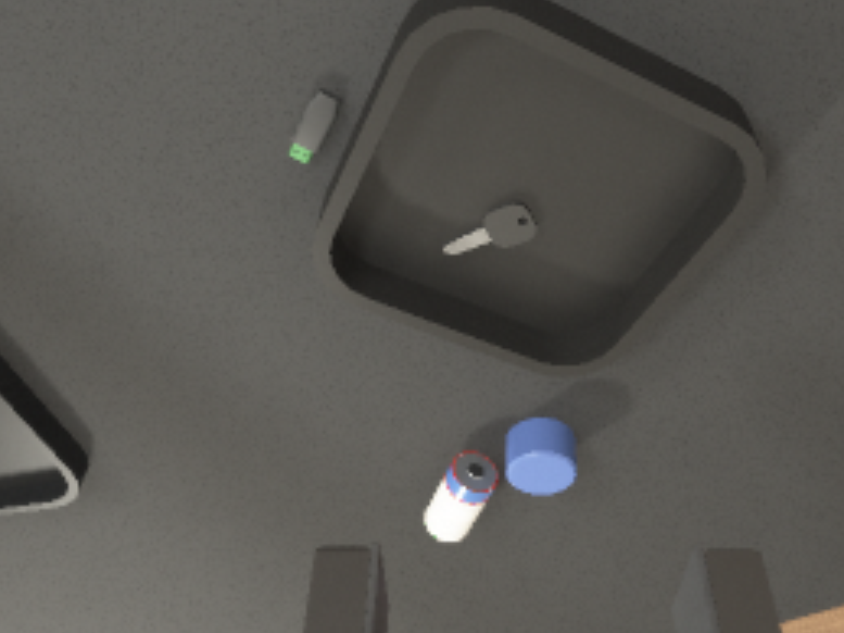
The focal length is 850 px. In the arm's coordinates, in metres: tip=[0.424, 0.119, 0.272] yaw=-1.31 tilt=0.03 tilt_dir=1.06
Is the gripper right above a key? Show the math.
Key: pixel (496, 230)
Going straight down, the gripper lands at: (514, 27)
Gap right in the picture ≈ -0.003 m
Gap up in the picture ≈ -0.092 m
Picture right, in the arm's axes = (cos(yaw), sin(yaw)) = (cos(-1.31), sin(-1.31)) = (0.258, -0.966)
Picture up, in the arm's axes = (-sin(yaw), cos(yaw)) = (0.966, 0.258)
Move = gap right * picture right + gap up * picture up = -0.003 * (0.258, -0.966) + (-0.092) * (0.966, 0.258) = (-0.090, -0.021) m
New position = tip + move = (0.424, 0.119) + (-0.090, -0.021) = (0.334, 0.098) m
Length of the move = sqrt((-0.090)^2 + (-0.021)^2) = 0.092 m
Lined up (within 0.02 m)? 0.092 >= 0.02, so no
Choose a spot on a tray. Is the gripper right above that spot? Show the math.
Tray: pixel (542, 151)
Going straight down, the gripper lands at: (514, 27)
Gap right in the picture ≈ 0.014 m
Gap up in the picture ≈ -0.057 m
Picture right, in the arm's axes = (cos(yaw), sin(yaw)) = (cos(-1.31), sin(-1.31)) = (0.258, -0.966)
Picture up, in the arm's axes = (-sin(yaw), cos(yaw)) = (0.966, 0.258)
Move = gap right * picture right + gap up * picture up = 0.014 * (0.258, -0.966) + (-0.057) * (0.966, 0.258) = (-0.051, -0.028) m
New position = tip + move = (0.424, 0.119) + (-0.051, -0.028) = (0.373, 0.091) m
Length of the move = sqrt((-0.051)^2 + (-0.028)^2) = 0.058 m
Lined up (within 0.02 m)? 0.058 >= 0.02, so no
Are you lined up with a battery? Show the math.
Battery: pixel (461, 497)
Going straight down, the gripper lands at: (514, 27)
Gap right in the picture ≈ -0.017 m
Gap up in the picture ≈ -0.250 m
Picture right, in the arm's axes = (cos(yaw), sin(yaw)) = (cos(-1.31), sin(-1.31)) = (0.258, -0.966)
Picture up, in the arm's axes = (-sin(yaw), cos(yaw)) = (0.966, 0.258)
Move = gap right * picture right + gap up * picture up = -0.017 * (0.258, -0.966) + (-0.250) * (0.966, 0.258) = (-0.246, -0.048) m
New position = tip + move = (0.424, 0.119) + (-0.246, -0.048) = (0.178, 0.071) m
Length of the move = sqrt((-0.246)^2 + (-0.048)^2) = 0.251 m
Lined up (within 0.02 m)? 0.251 >= 0.02, so no
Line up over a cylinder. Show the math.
Cylinder: pixel (539, 455)
Going straight down, the gripper lands at: (514, 27)
Gap right in the picture ≈ 0.021 m
Gap up in the picture ≈ -0.214 m
Picture right, in the arm's axes = (cos(yaw), sin(yaw)) = (cos(-1.31), sin(-1.31)) = (0.258, -0.966)
Picture up, in the arm's axes = (-sin(yaw), cos(yaw)) = (0.966, 0.258)
Move = gap right * picture right + gap up * picture up = 0.021 * (0.258, -0.966) + (-0.214) * (0.966, 0.258) = (-0.201, -0.075) m
New position = tip + move = (0.424, 0.119) + (-0.201, -0.075) = (0.223, 0.044) m
Length of the move = sqrt((-0.201)^2 + (-0.075)^2) = 0.215 m
Lined up before the move (within 0.02 m)? 0.215 >= 0.02, so no
